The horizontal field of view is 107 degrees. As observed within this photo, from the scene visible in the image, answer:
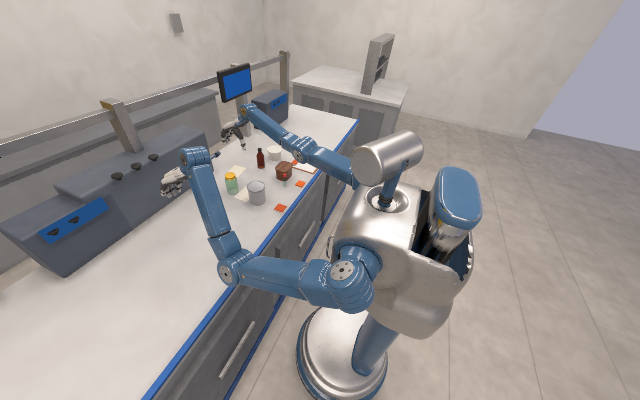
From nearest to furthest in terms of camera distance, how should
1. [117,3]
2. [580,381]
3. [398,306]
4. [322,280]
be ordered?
[322,280]
[398,306]
[580,381]
[117,3]

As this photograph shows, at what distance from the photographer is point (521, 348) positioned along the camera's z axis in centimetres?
183.7

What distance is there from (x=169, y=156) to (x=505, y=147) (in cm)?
543.8

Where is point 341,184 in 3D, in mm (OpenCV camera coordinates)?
(243, -175, 2690)

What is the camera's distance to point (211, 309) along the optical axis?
0.953m

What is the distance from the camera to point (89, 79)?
2.905 meters

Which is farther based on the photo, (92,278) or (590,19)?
(590,19)

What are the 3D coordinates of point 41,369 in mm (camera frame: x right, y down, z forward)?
(-910, 554, 779)

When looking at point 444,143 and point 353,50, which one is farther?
point 353,50

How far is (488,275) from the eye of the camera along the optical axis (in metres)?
2.313

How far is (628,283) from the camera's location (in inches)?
93.85

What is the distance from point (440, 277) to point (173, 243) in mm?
1184

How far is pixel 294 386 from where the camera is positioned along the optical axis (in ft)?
5.065

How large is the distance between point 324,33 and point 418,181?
392.9 centimetres

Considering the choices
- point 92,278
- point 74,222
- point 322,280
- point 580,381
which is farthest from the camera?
point 580,381

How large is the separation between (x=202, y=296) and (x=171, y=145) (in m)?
0.826

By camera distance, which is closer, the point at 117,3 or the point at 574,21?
the point at 117,3

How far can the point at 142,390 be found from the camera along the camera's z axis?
761mm

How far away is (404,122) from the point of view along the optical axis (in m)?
4.994

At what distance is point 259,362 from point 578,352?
243.2cm

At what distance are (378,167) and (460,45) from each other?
526.6 centimetres

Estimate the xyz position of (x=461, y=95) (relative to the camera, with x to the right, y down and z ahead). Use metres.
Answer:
(2.861, -2.113, 4.818)

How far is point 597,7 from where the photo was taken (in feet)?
11.598
